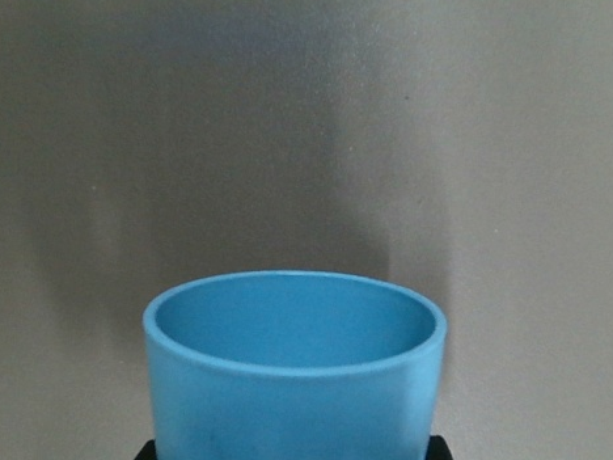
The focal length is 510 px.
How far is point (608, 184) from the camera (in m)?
0.179
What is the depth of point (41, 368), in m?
0.176
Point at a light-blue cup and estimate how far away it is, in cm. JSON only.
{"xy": [295, 379], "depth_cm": 10.1}
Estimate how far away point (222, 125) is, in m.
0.172
